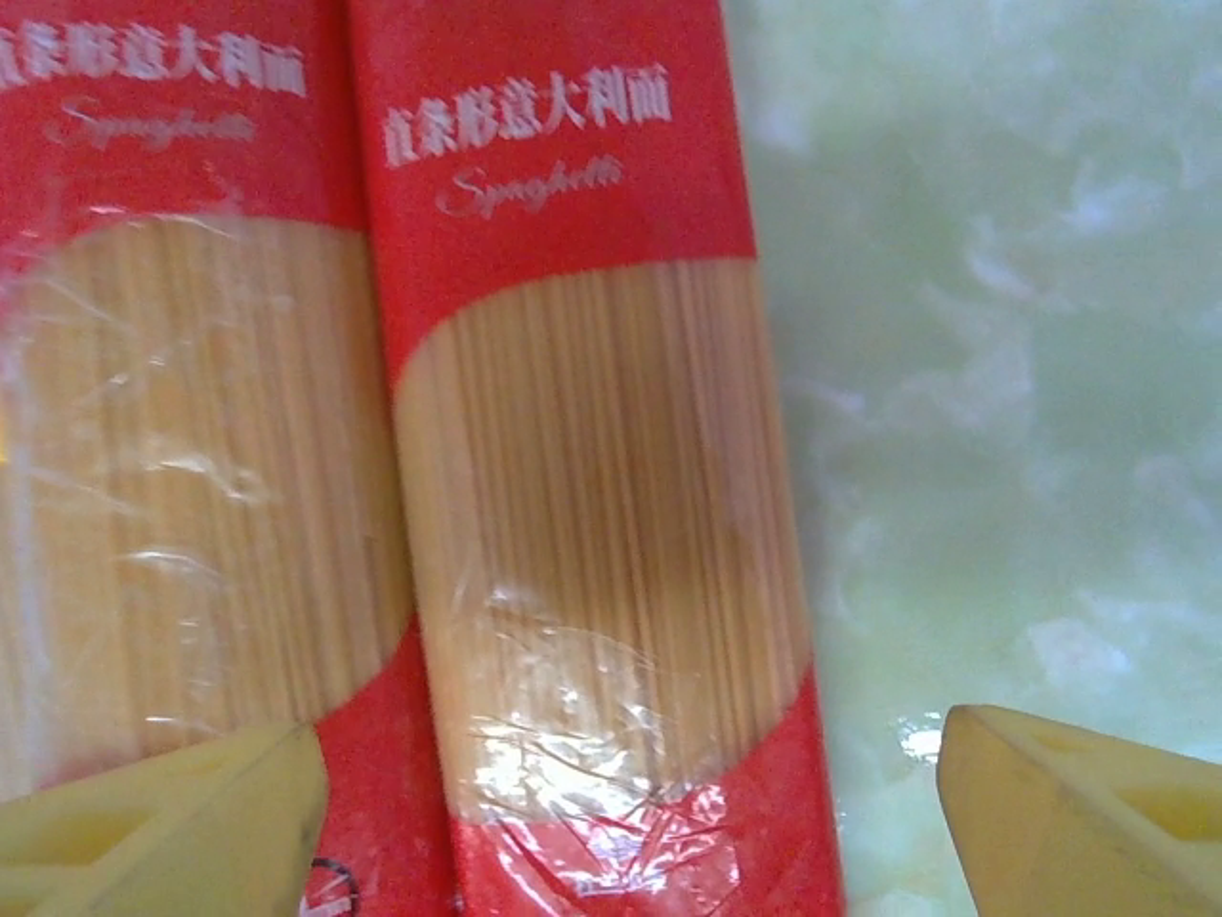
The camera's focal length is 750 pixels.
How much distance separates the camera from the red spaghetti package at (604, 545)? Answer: roughly 152 mm
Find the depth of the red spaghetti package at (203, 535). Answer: roughly 146 mm
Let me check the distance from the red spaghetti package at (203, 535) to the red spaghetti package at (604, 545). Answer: roughly 80 mm
